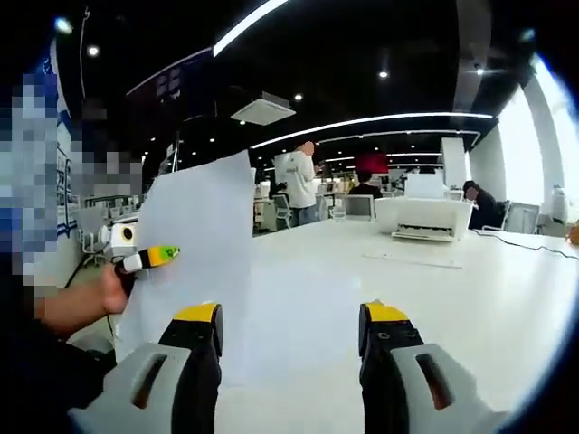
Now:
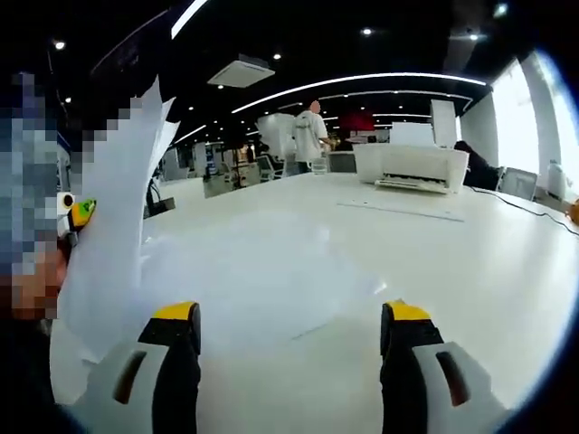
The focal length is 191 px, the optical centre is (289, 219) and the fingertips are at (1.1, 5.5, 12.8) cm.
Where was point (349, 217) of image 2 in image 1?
[373, 269]
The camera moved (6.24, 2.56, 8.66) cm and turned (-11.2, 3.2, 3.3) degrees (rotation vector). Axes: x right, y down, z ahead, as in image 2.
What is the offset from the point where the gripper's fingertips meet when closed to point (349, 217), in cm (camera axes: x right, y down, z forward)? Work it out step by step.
Match in image 1: (373, 269)
Lens distortion: too large to triangulate
Depth: about 32.8 cm
Right of the camera: about 10.6 cm
Down from the camera: about -0.5 cm
From the fingertips = (right, down, depth) - fingertips = (10.6, -0.5, 32.8) - (1.1, 5.5, 12.8) = (9.5, -6.0, 20.0) cm
Between the fingers? no
